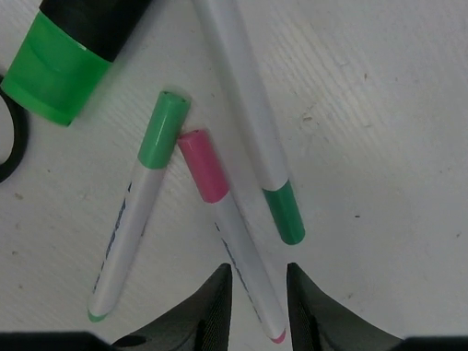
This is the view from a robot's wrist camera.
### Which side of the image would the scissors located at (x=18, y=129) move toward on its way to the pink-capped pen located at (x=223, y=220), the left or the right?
right

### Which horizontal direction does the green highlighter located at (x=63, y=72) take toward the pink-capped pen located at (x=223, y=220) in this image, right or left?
right

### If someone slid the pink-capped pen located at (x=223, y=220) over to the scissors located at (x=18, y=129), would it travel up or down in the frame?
up

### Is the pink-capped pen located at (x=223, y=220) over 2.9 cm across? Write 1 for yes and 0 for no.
0

